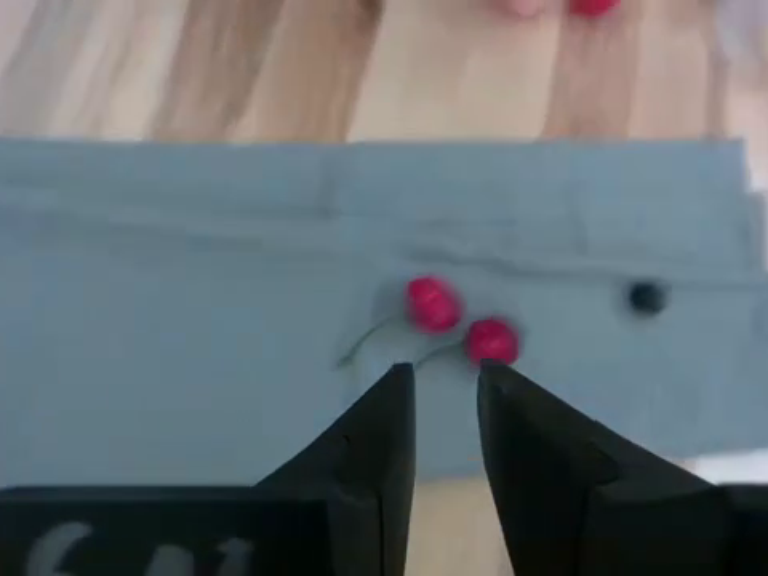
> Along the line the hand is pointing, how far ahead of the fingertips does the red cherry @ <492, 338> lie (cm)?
9.1 cm.
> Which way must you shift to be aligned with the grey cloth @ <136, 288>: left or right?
Left.
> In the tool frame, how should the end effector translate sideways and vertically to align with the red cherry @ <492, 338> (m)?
Right: 0.027 m and down: 0.032 m.
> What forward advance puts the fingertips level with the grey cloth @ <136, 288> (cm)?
7.8 cm.
